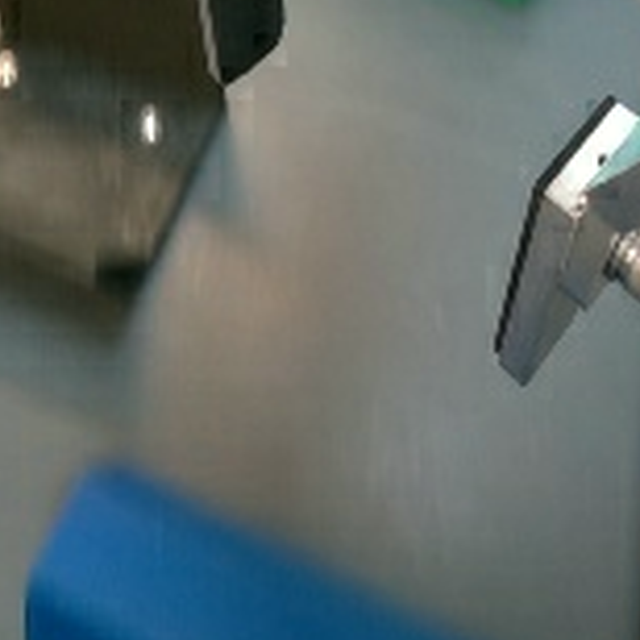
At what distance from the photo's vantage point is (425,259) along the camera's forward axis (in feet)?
0.905

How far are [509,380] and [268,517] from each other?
0.101m

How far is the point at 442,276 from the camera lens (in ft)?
0.892

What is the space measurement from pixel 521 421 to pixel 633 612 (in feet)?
0.200

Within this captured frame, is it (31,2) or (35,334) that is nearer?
(35,334)

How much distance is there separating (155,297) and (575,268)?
0.622ft

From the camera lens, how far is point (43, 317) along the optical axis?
0.262 meters

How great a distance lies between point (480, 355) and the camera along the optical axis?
257 millimetres

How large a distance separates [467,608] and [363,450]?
54 millimetres

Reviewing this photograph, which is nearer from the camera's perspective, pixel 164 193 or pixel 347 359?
pixel 347 359

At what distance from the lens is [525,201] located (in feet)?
0.949

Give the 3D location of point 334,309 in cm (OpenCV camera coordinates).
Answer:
(0.6, -0.3, 26.5)

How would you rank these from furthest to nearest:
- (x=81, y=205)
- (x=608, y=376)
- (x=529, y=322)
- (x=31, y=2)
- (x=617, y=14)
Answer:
(x=617, y=14) → (x=31, y=2) → (x=81, y=205) → (x=608, y=376) → (x=529, y=322)

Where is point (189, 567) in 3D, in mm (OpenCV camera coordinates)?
(-35, 50, 176)

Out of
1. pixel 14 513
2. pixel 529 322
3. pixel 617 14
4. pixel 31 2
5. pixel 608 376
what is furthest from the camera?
pixel 617 14

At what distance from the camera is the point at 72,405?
0.809ft

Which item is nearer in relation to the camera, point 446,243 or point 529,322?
point 529,322

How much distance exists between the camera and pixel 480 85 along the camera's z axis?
1.051ft

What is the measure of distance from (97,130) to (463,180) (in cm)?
16.7

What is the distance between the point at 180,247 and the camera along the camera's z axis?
27.7 centimetres

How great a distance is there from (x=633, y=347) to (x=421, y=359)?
0.286 feet

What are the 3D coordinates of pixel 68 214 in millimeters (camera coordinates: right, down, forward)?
(-105, -33, 274)

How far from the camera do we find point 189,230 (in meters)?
0.281
